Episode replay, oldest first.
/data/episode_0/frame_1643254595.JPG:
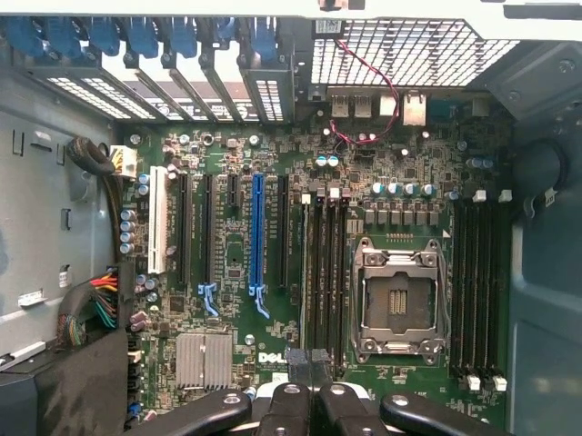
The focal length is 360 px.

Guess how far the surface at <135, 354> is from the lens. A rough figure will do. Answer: 295 mm or so.
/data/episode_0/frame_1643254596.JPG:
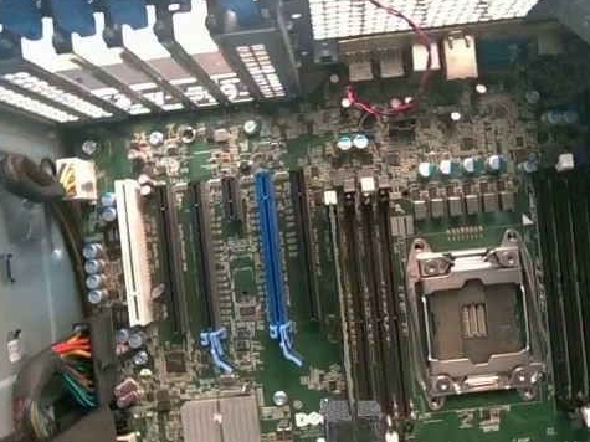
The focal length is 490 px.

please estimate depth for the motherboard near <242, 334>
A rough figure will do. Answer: 302 mm or so.
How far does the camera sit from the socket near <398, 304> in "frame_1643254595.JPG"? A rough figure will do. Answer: The depth is 294 mm.
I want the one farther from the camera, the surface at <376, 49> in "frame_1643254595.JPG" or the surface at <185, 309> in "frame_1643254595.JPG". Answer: Probably the surface at <185, 309> in "frame_1643254595.JPG".
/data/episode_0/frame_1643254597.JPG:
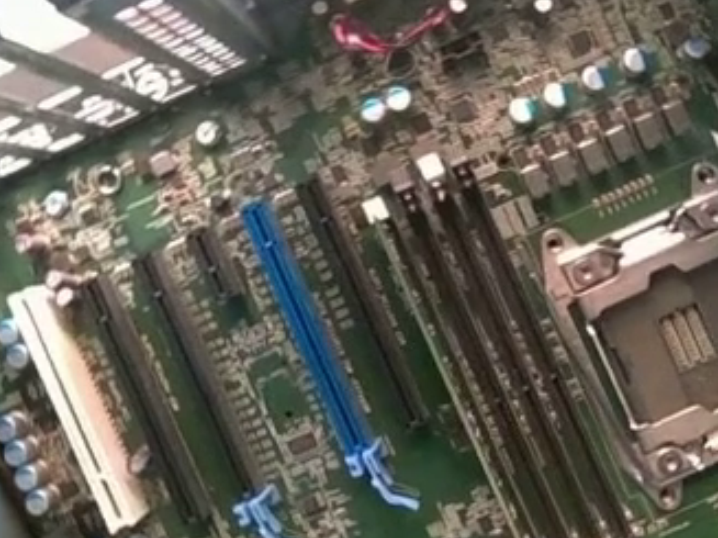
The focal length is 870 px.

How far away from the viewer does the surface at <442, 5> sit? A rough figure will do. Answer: About 288 mm from the camera.
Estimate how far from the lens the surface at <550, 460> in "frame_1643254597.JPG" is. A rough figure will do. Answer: Roughly 291 mm.
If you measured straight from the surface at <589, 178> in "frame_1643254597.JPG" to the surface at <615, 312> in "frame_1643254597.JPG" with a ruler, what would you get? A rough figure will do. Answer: It's about 46 mm.
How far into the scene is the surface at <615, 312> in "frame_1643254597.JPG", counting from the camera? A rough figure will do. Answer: The camera is 287 mm from the surface at <615, 312> in "frame_1643254597.JPG".
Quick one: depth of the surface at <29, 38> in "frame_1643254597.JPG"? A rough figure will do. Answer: That's 208 mm.
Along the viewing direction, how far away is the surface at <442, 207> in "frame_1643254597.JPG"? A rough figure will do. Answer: 291 mm.
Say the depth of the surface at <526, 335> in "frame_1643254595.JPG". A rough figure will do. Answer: The camera is 273 mm from the surface at <526, 335> in "frame_1643254595.JPG".
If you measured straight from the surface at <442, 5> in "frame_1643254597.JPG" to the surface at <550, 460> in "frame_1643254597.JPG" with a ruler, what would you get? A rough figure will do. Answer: My estimate is 158 mm.
